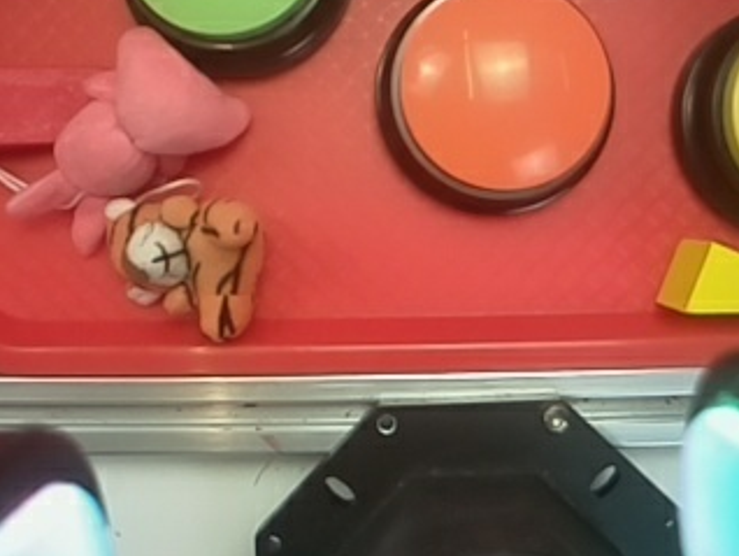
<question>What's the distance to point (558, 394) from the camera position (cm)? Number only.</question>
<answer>27.9</answer>
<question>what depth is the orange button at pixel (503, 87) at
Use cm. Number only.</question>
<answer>24.7</answer>
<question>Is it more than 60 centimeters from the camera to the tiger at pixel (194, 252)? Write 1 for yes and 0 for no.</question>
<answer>0</answer>
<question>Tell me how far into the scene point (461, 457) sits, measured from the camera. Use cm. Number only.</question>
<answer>27.3</answer>
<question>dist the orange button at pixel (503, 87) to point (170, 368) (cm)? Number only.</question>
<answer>15.1</answer>
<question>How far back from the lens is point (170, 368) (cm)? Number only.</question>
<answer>27.7</answer>
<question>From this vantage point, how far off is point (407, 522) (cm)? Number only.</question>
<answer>24.3</answer>
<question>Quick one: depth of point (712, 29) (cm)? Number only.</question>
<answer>27.4</answer>
